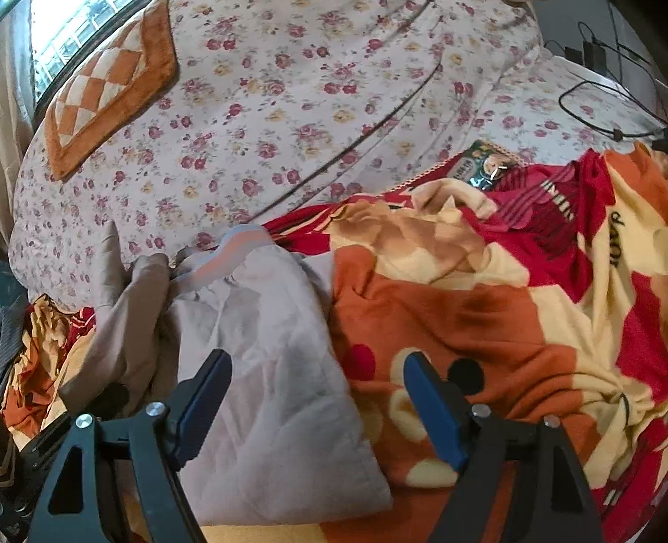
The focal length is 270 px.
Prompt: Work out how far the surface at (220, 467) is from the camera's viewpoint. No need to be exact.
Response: Approx. 130 millimetres

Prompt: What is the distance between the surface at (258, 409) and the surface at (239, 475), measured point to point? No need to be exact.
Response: Approx. 47 millimetres

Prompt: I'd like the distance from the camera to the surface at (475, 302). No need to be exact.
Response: Approx. 188 millimetres

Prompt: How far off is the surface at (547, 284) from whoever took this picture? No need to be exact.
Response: Approx. 183 millimetres

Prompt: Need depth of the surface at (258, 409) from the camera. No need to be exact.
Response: Approx. 152 millimetres

